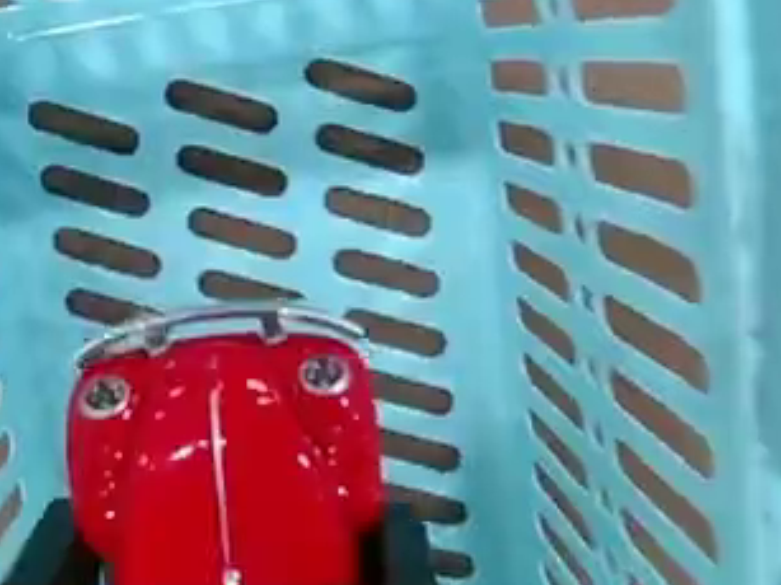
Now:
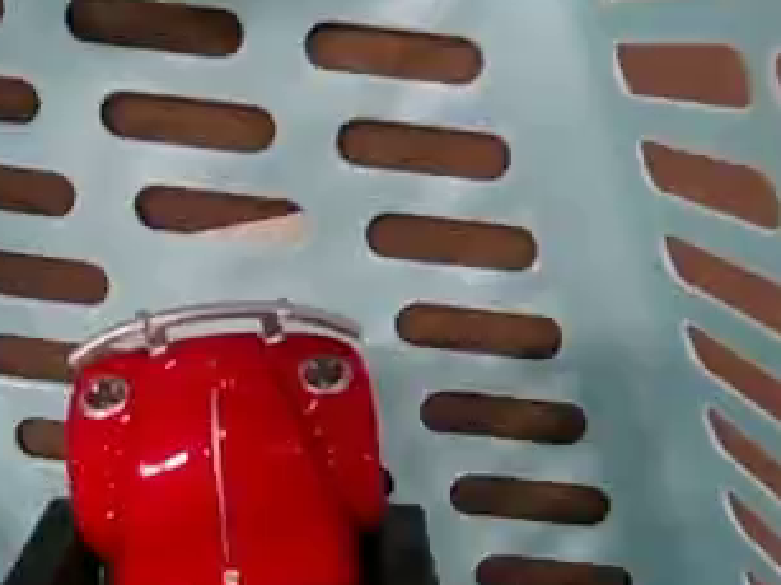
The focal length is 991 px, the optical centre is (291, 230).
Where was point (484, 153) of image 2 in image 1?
[424, 281]
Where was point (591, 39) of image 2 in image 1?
[498, 225]
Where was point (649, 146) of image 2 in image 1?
[522, 301]
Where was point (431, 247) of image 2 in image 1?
[382, 334]
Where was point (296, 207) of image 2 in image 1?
[300, 295]
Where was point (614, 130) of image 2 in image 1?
[501, 284]
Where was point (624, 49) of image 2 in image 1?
[515, 241]
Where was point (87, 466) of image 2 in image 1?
moved
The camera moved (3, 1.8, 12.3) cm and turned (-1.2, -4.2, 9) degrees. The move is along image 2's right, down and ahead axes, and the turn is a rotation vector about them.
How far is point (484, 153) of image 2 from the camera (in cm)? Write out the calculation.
Match in image 1: (424, 281)
Lens distortion: small
With the camera's turn undone = (424, 281) rotated by (1.2, 4.2, -9) degrees = (503, 233)
Shift in y = 233 − 153 = 80 px
Pixels from centre = 233 − 230 = 3 px
Depth = (focal length × move down − pixels from centre × move ahead) / shift = (991 × 1.8 − 3 × 12.3) / 80 = (1783.8 − 36.9) / 80 = 1746.9 / 80 = 21.8 cm
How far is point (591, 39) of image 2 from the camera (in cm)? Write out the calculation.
Match in image 1: (498, 225)
Lens distortion: small
With the camera's turn undone = (498, 225) rotated by (1.2, 4.2, -9) degrees = (570, 165)
Shift in y = 165 − 39 = 126 px
Pixels from centre = 165 − 230 = -65 px
Depth = (focal length × move down − pixels from centre × move ahead) / shift = (991 × 1.8 − (-65) × 12.3) / 126 = (1783.8 − (-799.5)) / 126 = 2583.3 / 126 = 20.5 cm
